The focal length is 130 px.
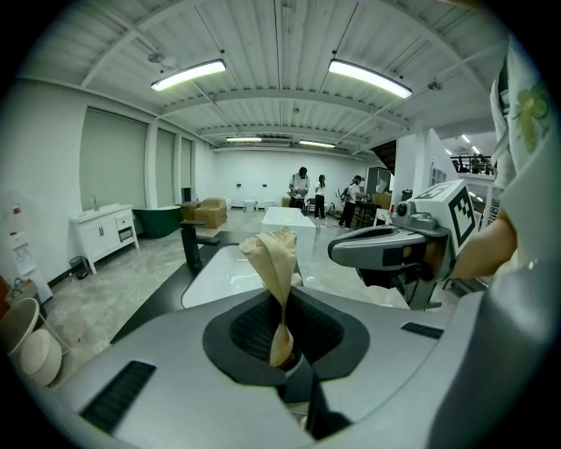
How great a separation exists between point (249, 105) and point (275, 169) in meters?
2.719

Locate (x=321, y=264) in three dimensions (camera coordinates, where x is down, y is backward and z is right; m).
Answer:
(0.652, -2.018, 0.634)

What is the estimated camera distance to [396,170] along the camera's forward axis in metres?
2.801

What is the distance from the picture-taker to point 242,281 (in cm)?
56.4

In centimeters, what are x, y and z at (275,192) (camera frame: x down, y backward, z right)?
(-128.7, -538.3, -23.7)

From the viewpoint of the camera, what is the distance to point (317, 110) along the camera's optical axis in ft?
8.772

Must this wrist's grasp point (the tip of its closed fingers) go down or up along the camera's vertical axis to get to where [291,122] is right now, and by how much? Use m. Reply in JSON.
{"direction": "up", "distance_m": 3.196}

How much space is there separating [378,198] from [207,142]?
21.516ft

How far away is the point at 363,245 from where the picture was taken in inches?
4.91

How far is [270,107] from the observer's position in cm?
271.3

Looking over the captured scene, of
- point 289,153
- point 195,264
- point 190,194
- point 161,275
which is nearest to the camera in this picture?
point 195,264

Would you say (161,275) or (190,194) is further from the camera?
(190,194)

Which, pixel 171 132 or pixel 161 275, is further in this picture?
pixel 171 132

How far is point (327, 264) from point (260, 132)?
4373mm

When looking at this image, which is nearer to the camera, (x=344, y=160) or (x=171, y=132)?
(x=171, y=132)

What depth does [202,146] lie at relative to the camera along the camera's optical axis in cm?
421.2

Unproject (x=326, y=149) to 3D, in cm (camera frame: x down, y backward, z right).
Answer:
(-311.3, -498.9, 188.9)

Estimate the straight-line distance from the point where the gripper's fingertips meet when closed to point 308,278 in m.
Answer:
1.755

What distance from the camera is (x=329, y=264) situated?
201.8cm

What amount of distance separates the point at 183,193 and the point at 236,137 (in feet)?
8.997

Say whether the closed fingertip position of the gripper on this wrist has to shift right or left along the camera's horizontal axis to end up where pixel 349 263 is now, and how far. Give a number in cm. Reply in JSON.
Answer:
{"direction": "right", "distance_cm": 6.5}

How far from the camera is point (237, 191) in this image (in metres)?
5.349

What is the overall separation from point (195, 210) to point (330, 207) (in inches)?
201.52

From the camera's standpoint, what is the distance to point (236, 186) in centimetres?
529.4

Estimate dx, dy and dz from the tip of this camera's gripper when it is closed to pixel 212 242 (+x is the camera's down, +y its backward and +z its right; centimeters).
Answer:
(1.5, -33.4, -25.6)

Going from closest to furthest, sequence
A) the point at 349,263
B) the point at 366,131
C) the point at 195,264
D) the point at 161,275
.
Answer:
the point at 349,263, the point at 195,264, the point at 161,275, the point at 366,131

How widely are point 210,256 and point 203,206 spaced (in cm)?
328.3
